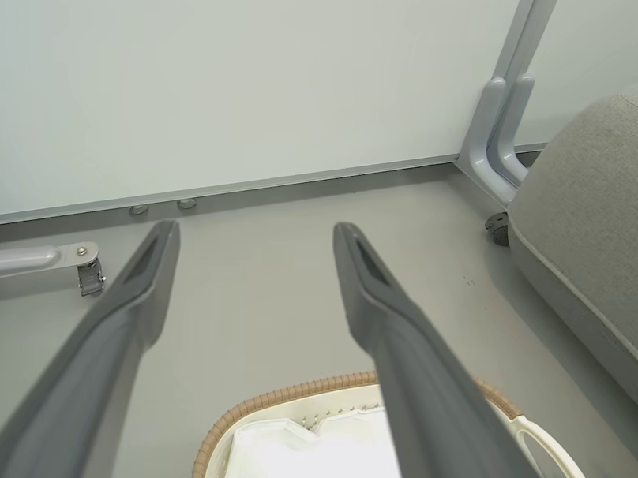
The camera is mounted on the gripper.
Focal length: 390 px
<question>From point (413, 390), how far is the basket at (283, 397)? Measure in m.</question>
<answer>They're about 0.316 m apart.</answer>
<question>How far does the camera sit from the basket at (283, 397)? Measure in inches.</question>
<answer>That's 14.2 in.</answer>
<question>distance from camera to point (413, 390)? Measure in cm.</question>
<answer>About 7.1 cm from the camera.</answer>
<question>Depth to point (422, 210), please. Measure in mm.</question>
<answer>Somewhere near 807 mm.</answer>
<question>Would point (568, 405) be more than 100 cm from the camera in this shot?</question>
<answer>no</answer>
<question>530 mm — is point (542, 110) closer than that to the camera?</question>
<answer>no</answer>
